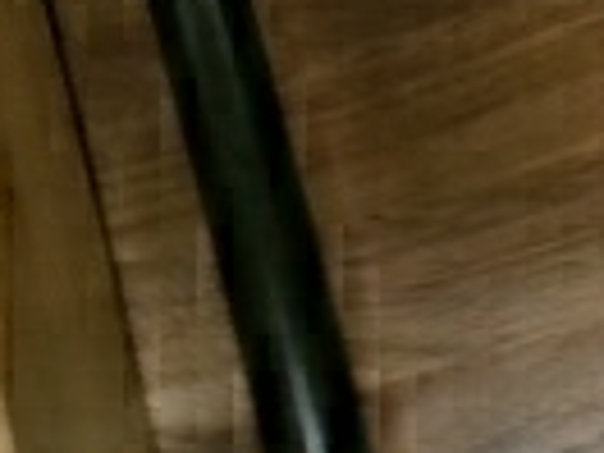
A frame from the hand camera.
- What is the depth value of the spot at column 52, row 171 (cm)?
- About 34.2cm.
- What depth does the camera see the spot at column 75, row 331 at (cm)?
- About 32.4cm.
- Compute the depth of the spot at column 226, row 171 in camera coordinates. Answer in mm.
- About 296mm.
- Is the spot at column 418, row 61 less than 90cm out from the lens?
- Yes.
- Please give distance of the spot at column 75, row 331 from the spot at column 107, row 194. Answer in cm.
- About 5.8cm.
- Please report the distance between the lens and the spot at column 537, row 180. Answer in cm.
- About 35.5cm.
